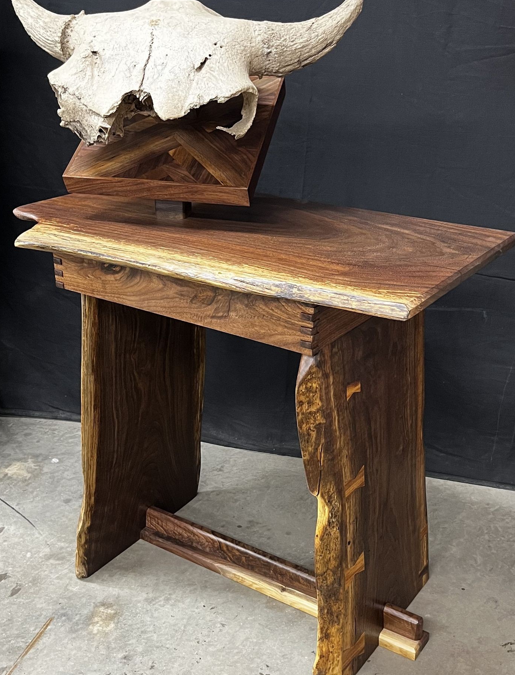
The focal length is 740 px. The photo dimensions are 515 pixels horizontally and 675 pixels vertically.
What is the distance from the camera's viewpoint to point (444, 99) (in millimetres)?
2161

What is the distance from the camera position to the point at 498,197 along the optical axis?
7.27 ft

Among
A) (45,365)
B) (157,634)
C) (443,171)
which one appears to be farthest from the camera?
(45,365)

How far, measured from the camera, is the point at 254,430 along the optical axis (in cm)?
275

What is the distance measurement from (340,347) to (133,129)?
691 mm

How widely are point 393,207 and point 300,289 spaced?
1093 millimetres

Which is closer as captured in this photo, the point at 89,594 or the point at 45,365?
the point at 89,594

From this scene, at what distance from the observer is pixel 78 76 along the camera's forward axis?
1.49m

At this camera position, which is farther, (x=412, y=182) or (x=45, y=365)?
(x=45, y=365)

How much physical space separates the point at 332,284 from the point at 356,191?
3.58ft

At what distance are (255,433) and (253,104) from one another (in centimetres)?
150

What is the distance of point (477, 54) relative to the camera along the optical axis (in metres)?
2.10

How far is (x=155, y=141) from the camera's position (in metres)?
1.66

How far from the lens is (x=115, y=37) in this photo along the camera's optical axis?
1.50 metres

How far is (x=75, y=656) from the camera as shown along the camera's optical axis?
71.5 inches

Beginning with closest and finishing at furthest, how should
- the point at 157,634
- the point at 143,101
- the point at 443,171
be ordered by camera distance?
the point at 143,101
the point at 157,634
the point at 443,171

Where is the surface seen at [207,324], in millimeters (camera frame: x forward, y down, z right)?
(1569, -27, -105)

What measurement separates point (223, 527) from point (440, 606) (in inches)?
27.2

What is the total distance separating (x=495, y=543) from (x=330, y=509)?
0.95 metres

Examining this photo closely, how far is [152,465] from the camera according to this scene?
2249 millimetres

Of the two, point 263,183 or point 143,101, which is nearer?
point 143,101

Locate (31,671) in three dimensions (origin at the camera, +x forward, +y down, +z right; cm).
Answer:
(177, 80, -54)

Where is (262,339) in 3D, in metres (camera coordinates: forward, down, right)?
(1.49, 0.00, 0.01)
